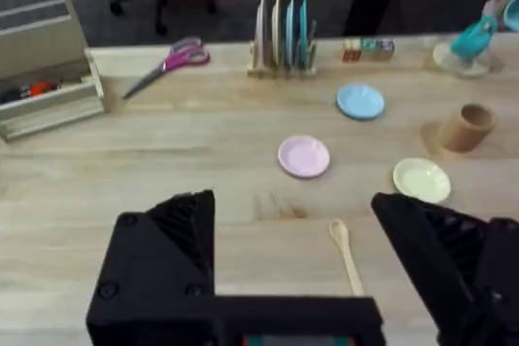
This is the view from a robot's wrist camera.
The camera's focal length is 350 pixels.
depth to the wooden spoon at 338,231: 487 mm.
the pink plate at 302,152 width across: 79 mm.
width of the blue plate at 359,97: 78 mm.
distance the blue plate at 359,97 to the wooden spoon at 338,231: 266 mm.
